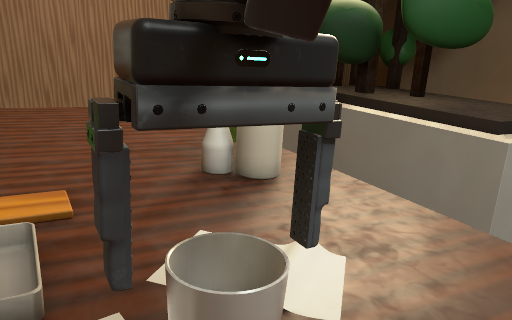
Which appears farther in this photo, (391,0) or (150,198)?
(391,0)

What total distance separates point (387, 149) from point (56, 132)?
3.354 feet

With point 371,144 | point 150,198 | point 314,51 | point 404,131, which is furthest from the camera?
point 371,144

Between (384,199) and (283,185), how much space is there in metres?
0.160

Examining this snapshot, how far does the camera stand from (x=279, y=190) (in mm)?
652

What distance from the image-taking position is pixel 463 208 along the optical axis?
3.889 ft

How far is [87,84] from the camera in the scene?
1916 mm

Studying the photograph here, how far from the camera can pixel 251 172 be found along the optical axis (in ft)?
2.261

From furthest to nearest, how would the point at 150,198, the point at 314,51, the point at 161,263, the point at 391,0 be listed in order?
the point at 391,0 → the point at 150,198 → the point at 161,263 → the point at 314,51

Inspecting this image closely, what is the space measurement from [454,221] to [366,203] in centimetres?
12.0

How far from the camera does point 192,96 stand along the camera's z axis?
18.8cm

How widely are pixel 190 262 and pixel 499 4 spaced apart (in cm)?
214.6

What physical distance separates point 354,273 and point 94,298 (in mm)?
246

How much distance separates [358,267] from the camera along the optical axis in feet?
1.408

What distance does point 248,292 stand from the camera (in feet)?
0.703

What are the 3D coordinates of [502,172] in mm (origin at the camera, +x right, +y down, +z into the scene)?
(646, 33, 1081)

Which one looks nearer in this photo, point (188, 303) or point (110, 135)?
point (110, 135)

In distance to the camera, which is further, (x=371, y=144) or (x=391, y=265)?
(x=371, y=144)

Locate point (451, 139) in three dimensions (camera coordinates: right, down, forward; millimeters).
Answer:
(569, -60, 1201)

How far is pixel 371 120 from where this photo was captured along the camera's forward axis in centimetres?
146.8

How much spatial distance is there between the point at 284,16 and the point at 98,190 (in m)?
0.122

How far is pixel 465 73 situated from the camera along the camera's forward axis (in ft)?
6.777

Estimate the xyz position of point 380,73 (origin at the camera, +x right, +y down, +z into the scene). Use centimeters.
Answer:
(76.9, -53.4, 254.6)
